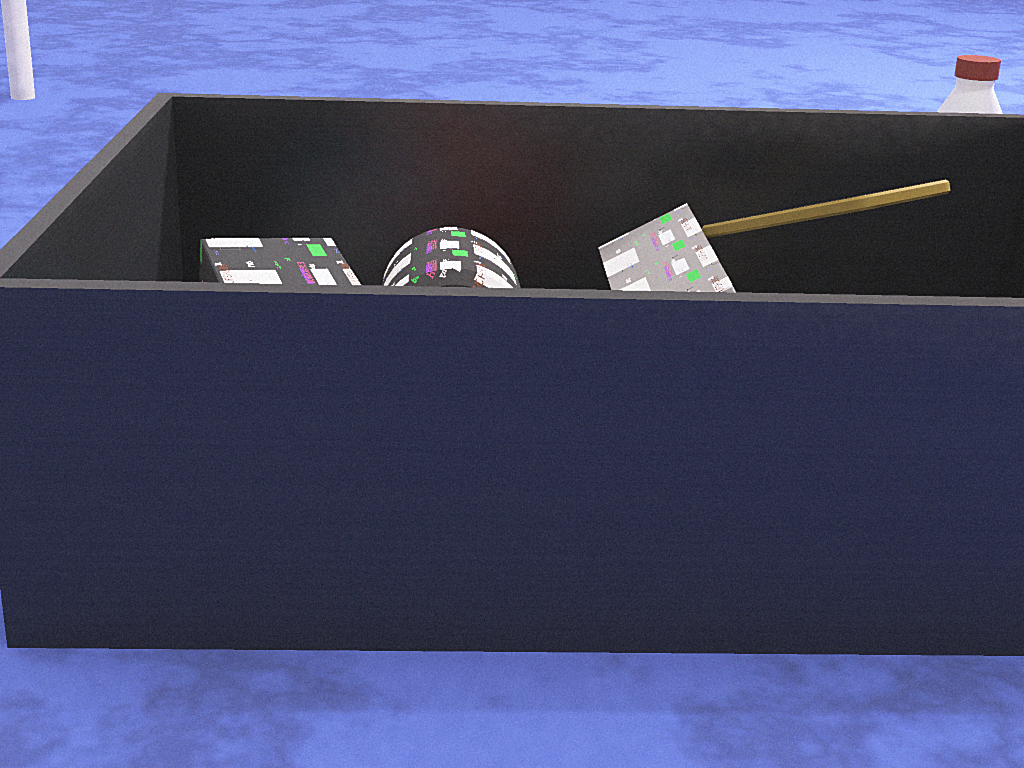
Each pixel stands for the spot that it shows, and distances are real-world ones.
The Euclidean distance from the spot at (312, 214) to the spot at (315, 277) measures 21.4 cm.
The Euclidean distance from the spot at (459, 162) to the phone seen at (829, 208) measures 26.8 cm.
The Euclidean distance from the spot at (97, 411) to the spot at (902, 99) measures 153.3 cm.
The Euclidean distance from the spot at (573, 59) to the spot at (339, 342) measures 160.2 cm.
